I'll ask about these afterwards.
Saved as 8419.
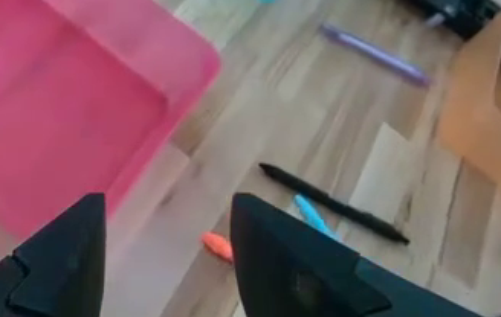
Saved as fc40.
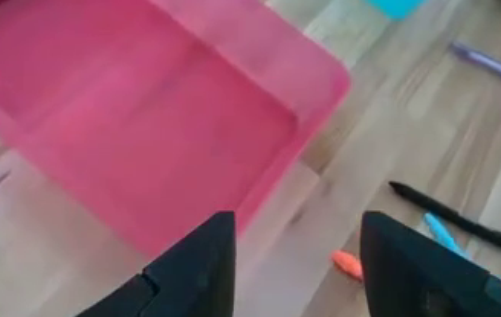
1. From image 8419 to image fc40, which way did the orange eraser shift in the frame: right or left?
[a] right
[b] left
a
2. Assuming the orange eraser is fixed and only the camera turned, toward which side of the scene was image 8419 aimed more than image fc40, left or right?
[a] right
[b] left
a
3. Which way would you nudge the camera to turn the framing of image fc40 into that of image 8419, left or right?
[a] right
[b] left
a
